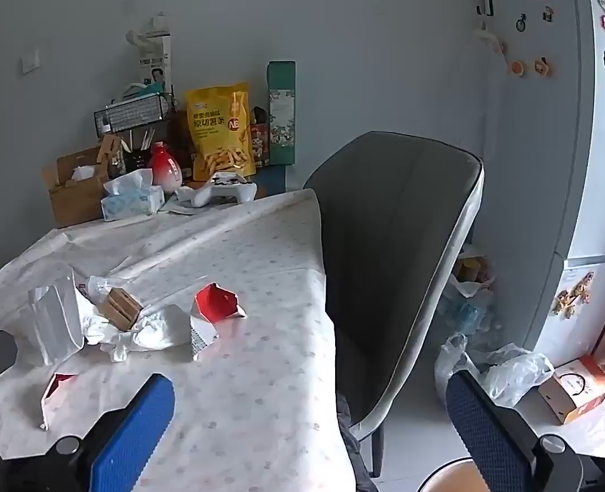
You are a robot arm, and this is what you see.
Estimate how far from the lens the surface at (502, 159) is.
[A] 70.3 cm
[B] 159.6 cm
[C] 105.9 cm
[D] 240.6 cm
[C] 105.9 cm

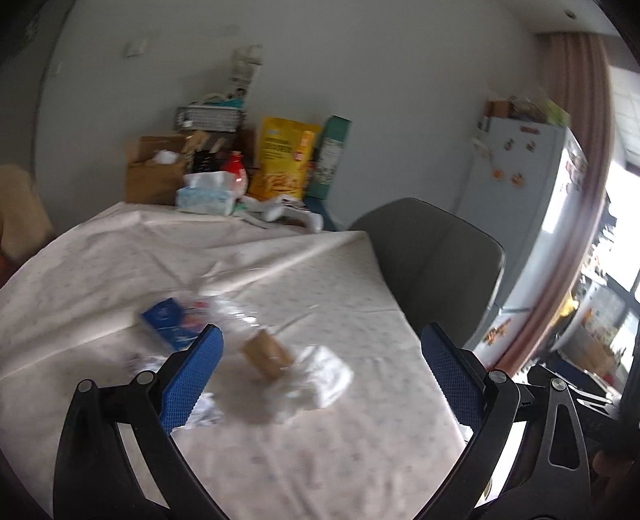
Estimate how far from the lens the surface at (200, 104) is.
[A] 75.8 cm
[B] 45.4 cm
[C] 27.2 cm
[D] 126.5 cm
[A] 75.8 cm

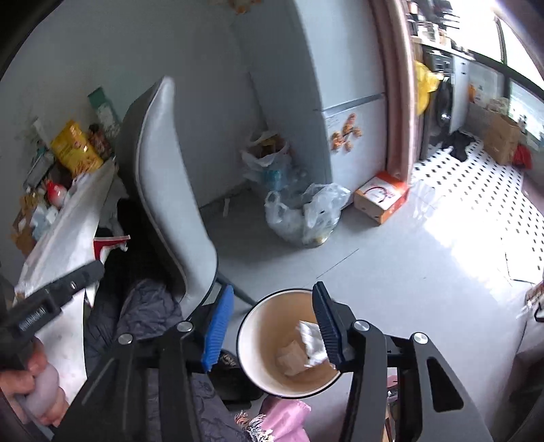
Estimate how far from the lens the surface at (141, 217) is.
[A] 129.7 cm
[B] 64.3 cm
[B] 64.3 cm

